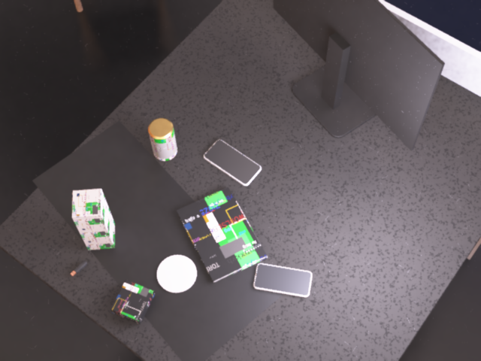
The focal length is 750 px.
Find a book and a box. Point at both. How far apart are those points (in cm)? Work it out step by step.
Book: pixel (221, 235), depth ~ 194.5 cm
Box: pixel (132, 301), depth ~ 184.7 cm
Offset across the image ~ 26.6 cm
Depth offset = 194.5 - 184.7 = 9.8 cm
Total distance = sqrt(offset across the image**2 + depth offset**2) = sqrt(26.6**2 + 9.8**2) = 28.3 cm
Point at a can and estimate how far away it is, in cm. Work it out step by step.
Location: (162, 139)
Edge pixels: (151, 141), (175, 137)
Size in pixels = sqrt((175 - 151)**2 + (141 - 137)**2) = 24 px
Physical size ~ 6.3 cm
Distance from the camera = focal length * physical size / size in pixels = 750 * 6.3 / 24 = 196.9 cm
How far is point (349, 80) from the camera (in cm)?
200.3
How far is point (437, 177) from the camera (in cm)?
203.2
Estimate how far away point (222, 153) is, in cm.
206.8
